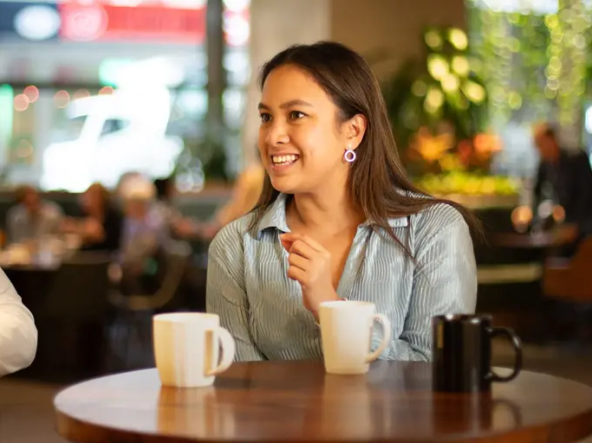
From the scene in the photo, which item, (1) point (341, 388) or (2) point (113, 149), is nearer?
(1) point (341, 388)

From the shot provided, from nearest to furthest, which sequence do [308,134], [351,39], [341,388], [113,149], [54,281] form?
[341,388], [308,134], [54,281], [351,39], [113,149]

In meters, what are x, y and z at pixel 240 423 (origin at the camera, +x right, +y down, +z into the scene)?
(-0.08, 0.28, 1.65)

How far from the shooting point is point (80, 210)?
11.4 m

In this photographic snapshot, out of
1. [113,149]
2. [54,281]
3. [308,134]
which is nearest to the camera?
[308,134]

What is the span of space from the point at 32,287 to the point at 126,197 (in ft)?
5.14

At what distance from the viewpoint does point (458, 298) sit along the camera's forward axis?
8.36 ft

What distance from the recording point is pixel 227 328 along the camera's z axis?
8.56ft

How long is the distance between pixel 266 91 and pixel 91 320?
5268 millimetres

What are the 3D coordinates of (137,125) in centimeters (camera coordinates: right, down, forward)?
(-166, -100, 1268)

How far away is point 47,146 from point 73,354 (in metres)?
5.16

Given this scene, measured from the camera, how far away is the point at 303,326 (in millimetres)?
2553

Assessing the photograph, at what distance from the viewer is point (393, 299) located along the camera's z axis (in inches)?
101

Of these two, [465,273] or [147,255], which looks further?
[147,255]

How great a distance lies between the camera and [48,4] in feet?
41.0

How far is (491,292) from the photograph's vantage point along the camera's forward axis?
922 cm

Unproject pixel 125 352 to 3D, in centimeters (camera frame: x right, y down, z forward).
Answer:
(-120, 92, 850)

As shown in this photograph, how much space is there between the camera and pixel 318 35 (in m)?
10.7

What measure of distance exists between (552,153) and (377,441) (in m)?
8.89

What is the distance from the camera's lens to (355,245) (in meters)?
2.61

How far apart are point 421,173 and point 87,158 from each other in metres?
4.24

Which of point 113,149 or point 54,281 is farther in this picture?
point 113,149

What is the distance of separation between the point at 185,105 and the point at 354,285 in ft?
34.4
